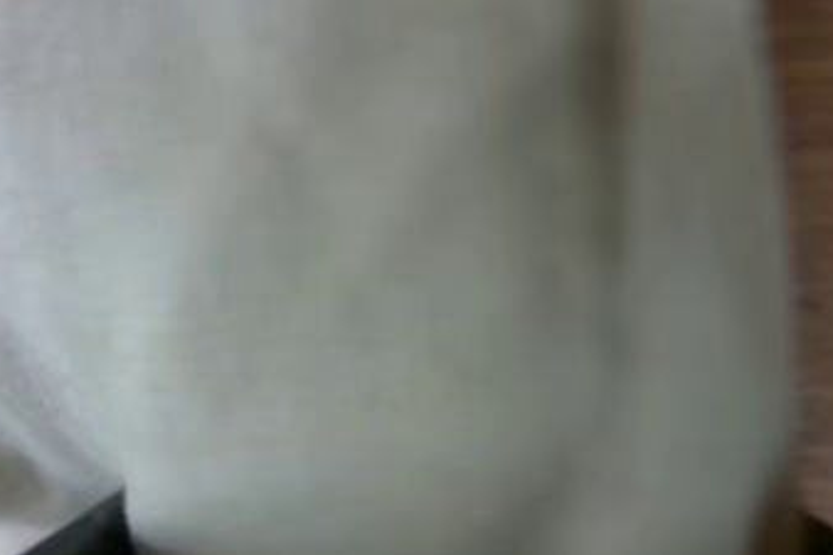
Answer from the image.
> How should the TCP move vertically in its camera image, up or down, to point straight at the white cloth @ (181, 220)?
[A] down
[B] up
B
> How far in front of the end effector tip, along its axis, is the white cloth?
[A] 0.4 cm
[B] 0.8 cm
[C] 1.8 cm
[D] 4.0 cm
D
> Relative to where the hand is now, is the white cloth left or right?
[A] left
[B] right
A
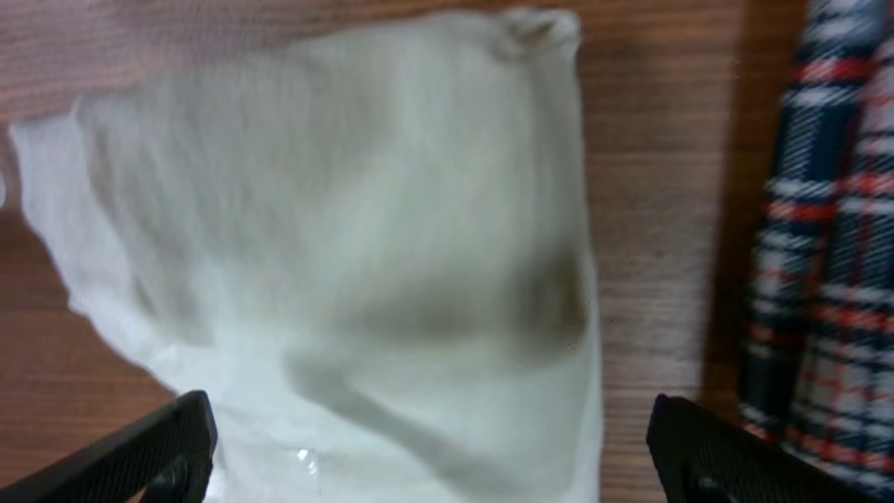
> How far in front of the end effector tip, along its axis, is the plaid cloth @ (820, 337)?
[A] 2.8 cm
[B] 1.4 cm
A
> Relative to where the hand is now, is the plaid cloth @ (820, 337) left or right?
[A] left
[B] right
B
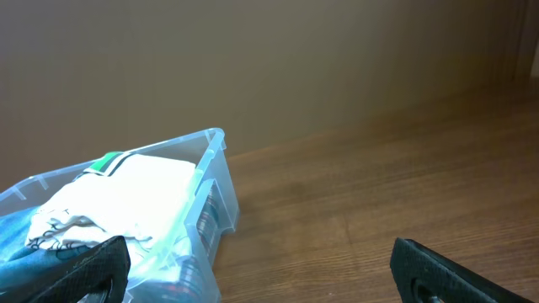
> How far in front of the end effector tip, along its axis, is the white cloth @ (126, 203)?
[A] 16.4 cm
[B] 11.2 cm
A
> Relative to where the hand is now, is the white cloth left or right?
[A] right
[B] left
B
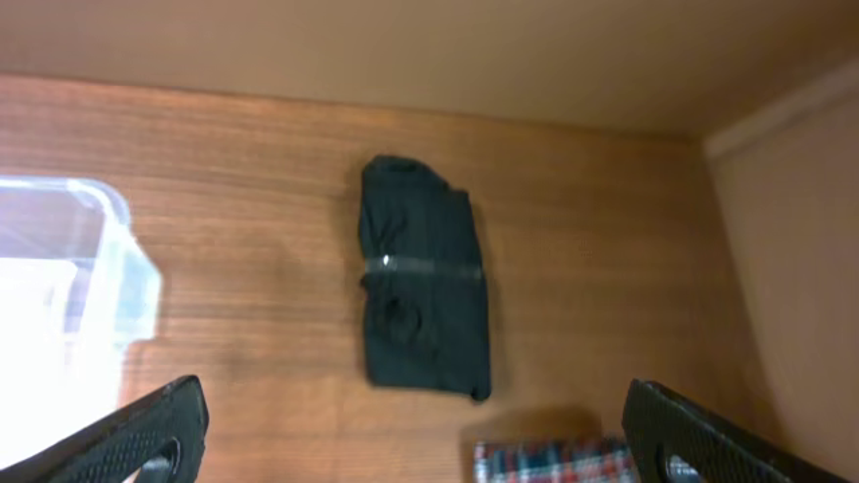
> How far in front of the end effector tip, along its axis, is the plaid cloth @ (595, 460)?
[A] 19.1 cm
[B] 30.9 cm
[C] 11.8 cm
A
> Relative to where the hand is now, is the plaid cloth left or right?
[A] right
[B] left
A
